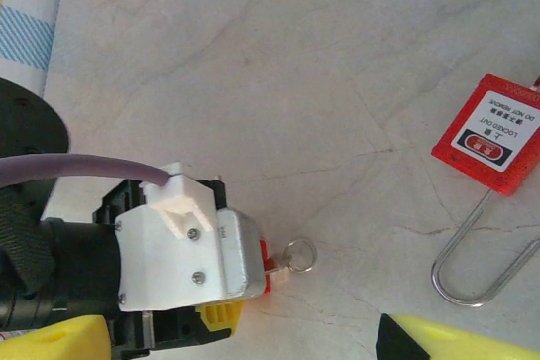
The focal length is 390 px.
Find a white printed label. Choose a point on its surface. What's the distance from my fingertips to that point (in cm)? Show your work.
Where the fingertips would meet: at (243, 335), depth ≈ 9.3 cm
White printed label: at (502, 123), depth ≈ 17.6 cm
Forward = object depth − fingertip depth = 17.6 − 9.3 = 8.3 cm
Right of the fingertips ≈ 12.0 cm
Down from the fingertips ≈ -6.5 cm
Distance = √(forward² + right² + down²) = √(8.3² + 12.0² + (-6.5)²) = 16.0 cm
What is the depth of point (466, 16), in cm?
21.1
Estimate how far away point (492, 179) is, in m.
0.18
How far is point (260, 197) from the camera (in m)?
0.30
